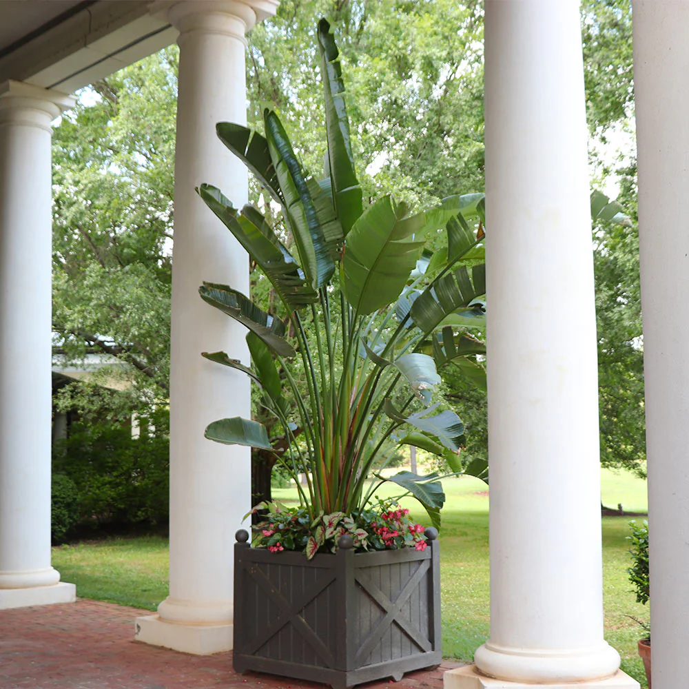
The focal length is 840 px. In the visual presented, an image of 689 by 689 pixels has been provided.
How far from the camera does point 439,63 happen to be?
48.2 feet

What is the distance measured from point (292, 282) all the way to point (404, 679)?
2.93m

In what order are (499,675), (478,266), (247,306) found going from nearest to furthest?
(499,675), (478,266), (247,306)

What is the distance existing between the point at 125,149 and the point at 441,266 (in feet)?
33.7

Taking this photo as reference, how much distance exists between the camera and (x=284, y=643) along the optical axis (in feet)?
19.0

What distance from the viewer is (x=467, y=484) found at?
98.5 ft

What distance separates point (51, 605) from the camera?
8875mm

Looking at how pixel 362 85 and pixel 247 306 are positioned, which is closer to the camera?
pixel 247 306

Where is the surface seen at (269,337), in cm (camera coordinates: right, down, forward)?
(-55, -5, 624)

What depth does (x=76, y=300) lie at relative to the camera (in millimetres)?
14875

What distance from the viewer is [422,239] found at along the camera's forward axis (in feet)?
20.0

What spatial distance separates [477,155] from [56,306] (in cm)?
797

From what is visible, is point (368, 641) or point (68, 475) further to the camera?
point (68, 475)

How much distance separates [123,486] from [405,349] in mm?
11595

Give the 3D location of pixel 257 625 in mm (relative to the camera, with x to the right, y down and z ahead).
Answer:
(-613, 1979, 5934)

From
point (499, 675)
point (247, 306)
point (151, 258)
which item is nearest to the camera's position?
point (499, 675)

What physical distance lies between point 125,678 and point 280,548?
4.54 feet

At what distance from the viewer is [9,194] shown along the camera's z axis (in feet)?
30.5

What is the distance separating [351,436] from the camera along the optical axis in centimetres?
617

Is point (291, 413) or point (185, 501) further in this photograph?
point (291, 413)

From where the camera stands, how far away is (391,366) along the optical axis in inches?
223

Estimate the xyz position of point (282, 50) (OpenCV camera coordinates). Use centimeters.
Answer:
(-109, -520, 1495)

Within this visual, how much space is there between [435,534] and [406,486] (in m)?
0.42
